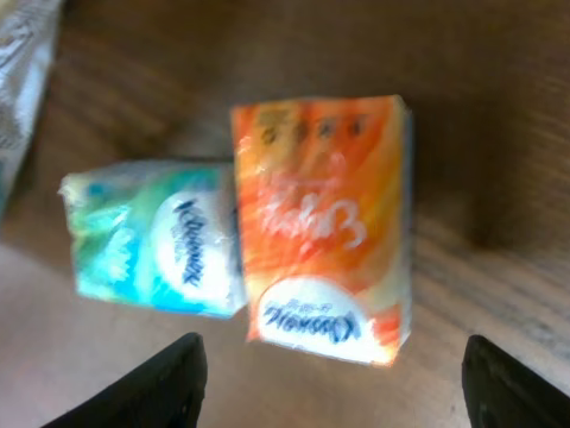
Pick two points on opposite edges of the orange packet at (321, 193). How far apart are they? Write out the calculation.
True span ≈ 7.3 cm
Endpoints: (321, 99), (321, 354)
Span in pixels = 354 - 99 = 255 px
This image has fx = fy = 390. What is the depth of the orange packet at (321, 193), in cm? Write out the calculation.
Depth = focal length * true span / span in pixels = 390 * 7.3 / 255 = 11.2 cm
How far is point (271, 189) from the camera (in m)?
0.111
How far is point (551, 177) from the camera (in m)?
0.110
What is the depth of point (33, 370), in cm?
22.2
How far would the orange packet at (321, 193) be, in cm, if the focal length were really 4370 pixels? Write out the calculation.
Depth = focal length * true span / span in pixels = 4370 * 7.3 / 255 = 125.1 cm
